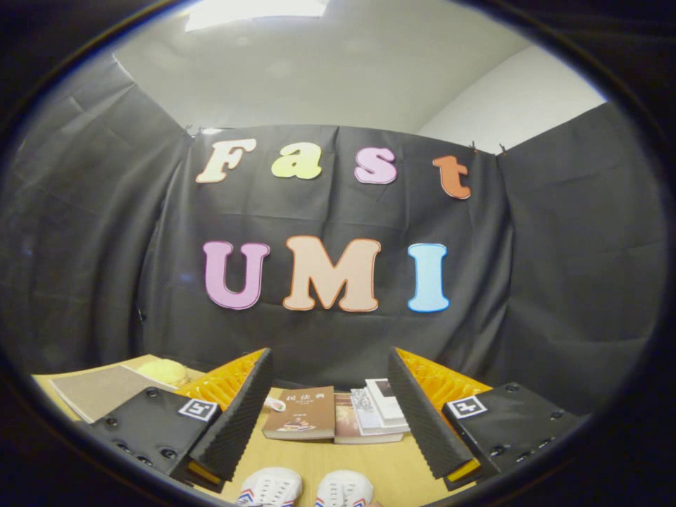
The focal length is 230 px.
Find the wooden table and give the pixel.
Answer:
[331,465]

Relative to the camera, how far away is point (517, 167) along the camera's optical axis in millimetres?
823

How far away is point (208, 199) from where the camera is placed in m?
1.007

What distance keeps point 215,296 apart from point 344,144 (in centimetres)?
105.0

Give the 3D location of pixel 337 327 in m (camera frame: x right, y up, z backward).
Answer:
(-0.001, -0.334, -0.864)

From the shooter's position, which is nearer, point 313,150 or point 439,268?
point 439,268

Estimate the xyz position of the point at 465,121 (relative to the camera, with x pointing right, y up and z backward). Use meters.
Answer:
(0.936, 1.133, -1.242)

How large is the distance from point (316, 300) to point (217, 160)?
3.354 feet

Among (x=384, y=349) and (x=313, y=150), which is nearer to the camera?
(x=384, y=349)

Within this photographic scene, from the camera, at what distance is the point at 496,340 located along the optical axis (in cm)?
76.1

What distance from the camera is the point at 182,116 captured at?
1105mm

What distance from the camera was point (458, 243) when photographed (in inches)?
35.78

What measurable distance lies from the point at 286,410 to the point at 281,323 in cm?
44.2

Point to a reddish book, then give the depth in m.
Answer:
[349,423], 0.432 m

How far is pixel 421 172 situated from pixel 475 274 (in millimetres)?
605

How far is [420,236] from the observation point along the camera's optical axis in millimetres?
943

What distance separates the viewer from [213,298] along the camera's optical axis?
0.889m

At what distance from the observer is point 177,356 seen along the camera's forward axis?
0.776 metres

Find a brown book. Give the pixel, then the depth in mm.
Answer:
(301, 412), 454 mm

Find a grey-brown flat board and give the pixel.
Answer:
(98, 391)
